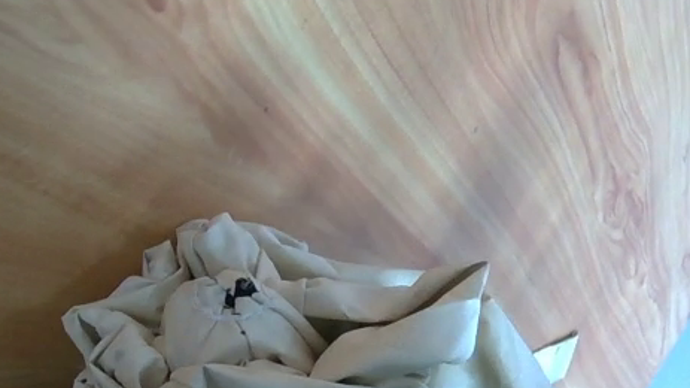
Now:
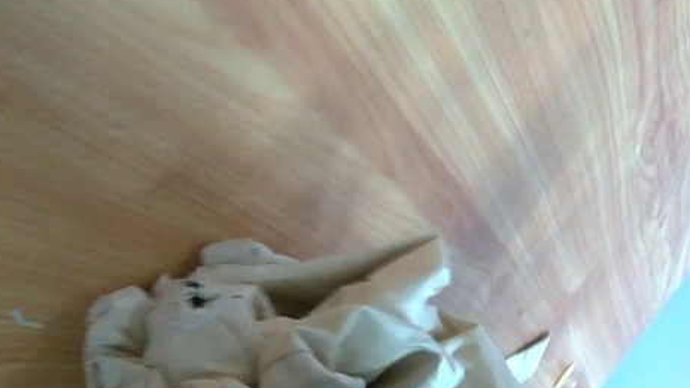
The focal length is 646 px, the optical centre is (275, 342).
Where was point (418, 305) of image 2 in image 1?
moved
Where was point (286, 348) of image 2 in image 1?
moved
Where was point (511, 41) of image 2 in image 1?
[462, 137]
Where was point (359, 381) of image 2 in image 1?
moved
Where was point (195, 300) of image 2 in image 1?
moved
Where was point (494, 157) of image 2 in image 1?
[461, 230]
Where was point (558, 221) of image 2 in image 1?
[533, 283]
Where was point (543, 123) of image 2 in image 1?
[502, 199]
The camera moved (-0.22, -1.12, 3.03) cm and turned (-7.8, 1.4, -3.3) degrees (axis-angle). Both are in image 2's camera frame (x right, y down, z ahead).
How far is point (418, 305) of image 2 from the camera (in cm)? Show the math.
Match in image 1: it moved, so can't triangulate
Depth: about 13.2 cm
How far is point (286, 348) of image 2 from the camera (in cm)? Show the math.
Match in image 1: it moved, so can't triangulate
Depth: about 11.3 cm
